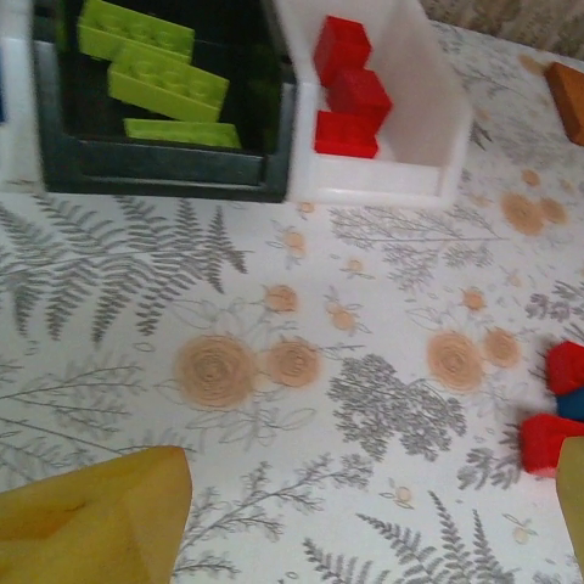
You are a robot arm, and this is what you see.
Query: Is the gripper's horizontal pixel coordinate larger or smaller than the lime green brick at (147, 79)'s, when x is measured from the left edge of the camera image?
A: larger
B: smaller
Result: A: larger
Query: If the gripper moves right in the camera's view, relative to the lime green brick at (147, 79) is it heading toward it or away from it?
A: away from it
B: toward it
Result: A: away from it
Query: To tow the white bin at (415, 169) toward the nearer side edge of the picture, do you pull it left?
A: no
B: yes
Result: A: no
